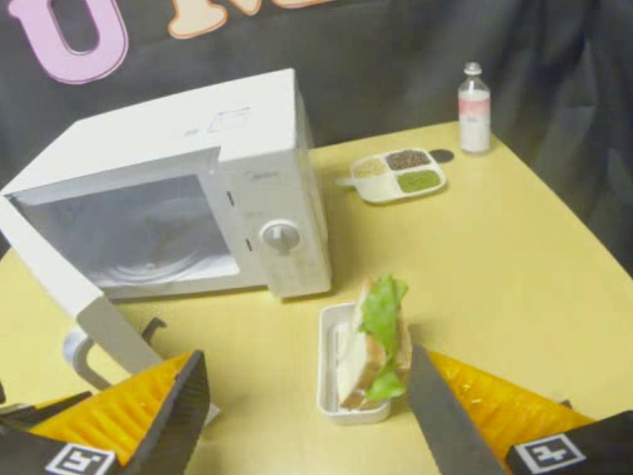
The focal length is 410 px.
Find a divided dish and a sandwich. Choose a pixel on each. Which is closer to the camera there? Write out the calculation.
Divided dish: at (396, 175), depth ≈ 71.9 cm
Sandwich: at (377, 332), depth ≈ 32.5 cm
Comparison: 32.5 < 71.9
Closer: sandwich
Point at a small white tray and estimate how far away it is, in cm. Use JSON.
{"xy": [329, 370], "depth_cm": 41.0}
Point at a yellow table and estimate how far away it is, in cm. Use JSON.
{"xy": [503, 294], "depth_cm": 45.5}
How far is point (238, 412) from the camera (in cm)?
39.6
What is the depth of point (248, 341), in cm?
48.8
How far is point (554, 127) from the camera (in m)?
0.864
